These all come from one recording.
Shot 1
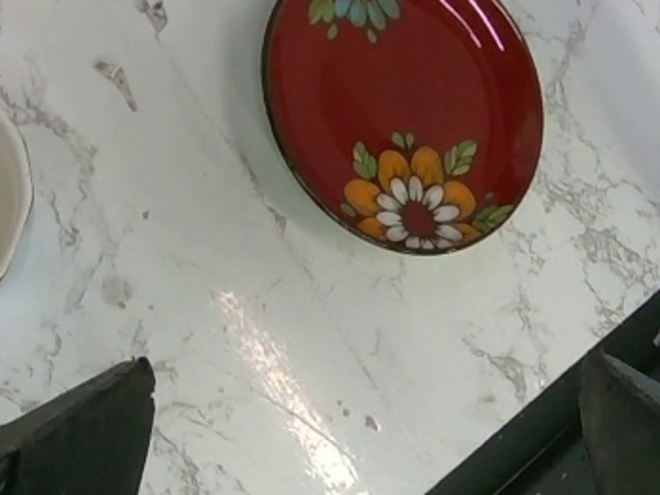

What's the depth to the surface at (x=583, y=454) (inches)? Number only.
16.0
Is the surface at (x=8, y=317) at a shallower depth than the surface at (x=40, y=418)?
no
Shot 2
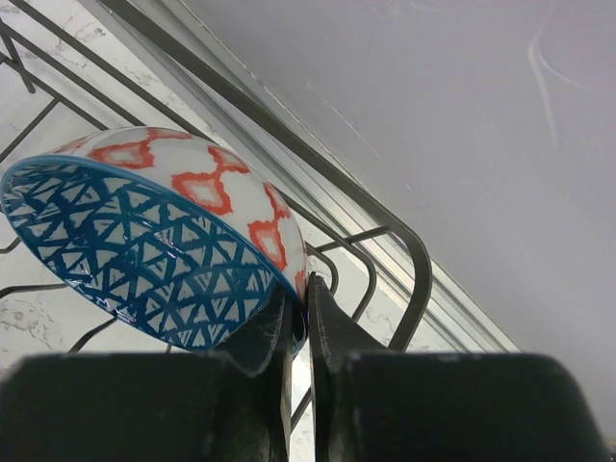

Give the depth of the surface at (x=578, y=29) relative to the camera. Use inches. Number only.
5.2
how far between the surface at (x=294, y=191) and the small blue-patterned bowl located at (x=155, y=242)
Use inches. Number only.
4.7
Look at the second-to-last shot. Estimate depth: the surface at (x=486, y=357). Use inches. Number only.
15.6
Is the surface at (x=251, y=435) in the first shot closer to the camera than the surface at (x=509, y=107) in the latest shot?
no
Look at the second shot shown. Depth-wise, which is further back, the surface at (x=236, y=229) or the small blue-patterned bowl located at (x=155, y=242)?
small blue-patterned bowl located at (x=155, y=242)
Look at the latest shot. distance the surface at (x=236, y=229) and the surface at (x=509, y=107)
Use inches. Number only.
5.7
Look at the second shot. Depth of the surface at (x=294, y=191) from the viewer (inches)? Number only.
10.5
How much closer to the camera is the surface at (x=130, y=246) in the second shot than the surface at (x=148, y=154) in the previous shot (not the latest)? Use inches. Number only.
7.0
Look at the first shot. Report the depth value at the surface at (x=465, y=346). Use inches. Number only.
15.4
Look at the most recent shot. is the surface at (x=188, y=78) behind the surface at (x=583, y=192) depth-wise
yes
